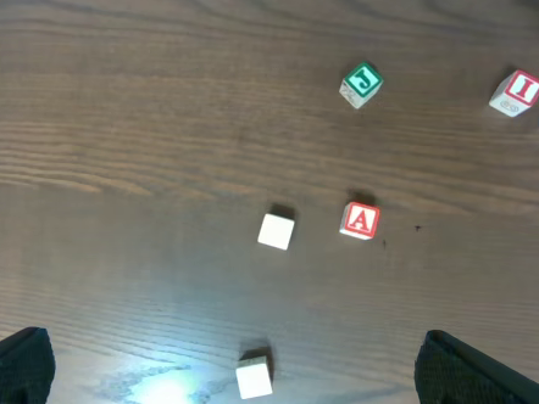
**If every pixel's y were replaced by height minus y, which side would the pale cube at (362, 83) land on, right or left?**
right

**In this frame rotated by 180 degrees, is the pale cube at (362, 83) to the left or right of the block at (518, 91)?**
right

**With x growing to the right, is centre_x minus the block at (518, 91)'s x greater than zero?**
no

